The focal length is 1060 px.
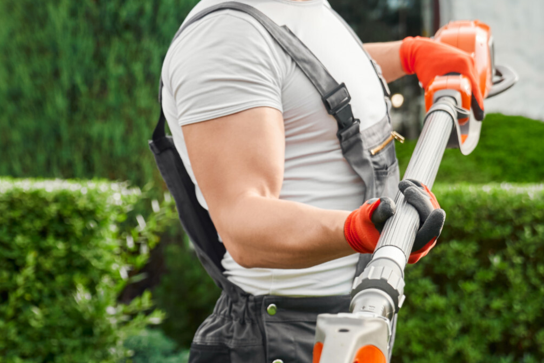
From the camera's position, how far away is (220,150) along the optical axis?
180 cm

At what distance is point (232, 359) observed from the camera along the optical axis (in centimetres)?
218

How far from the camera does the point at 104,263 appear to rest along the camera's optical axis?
4.76 metres

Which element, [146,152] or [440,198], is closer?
[440,198]

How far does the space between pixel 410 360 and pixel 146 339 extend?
5.72 feet

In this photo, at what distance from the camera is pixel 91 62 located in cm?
622

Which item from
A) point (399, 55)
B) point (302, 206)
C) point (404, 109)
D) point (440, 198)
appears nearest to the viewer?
point (302, 206)

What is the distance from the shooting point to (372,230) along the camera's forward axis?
5.49ft

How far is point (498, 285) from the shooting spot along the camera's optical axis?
4617 millimetres

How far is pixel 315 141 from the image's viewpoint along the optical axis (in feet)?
6.54

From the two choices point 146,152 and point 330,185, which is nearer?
point 330,185

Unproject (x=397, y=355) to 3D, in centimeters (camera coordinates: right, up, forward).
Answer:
(55, -76, 464)

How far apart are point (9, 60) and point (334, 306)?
4846 millimetres

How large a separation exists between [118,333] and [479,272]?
1.65 m

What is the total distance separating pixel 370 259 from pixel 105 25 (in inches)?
176

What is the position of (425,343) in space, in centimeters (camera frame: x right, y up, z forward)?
(66, -70, 459)

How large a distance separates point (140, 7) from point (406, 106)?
2.10 meters

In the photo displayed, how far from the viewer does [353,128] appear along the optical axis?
1.98m

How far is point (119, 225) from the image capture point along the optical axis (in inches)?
243

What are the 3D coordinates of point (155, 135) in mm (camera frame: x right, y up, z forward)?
(-243, 97, 2201)

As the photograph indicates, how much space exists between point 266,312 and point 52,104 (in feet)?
14.5

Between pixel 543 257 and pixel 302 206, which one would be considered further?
pixel 543 257

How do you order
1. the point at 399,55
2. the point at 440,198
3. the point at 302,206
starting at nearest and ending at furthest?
the point at 302,206, the point at 399,55, the point at 440,198
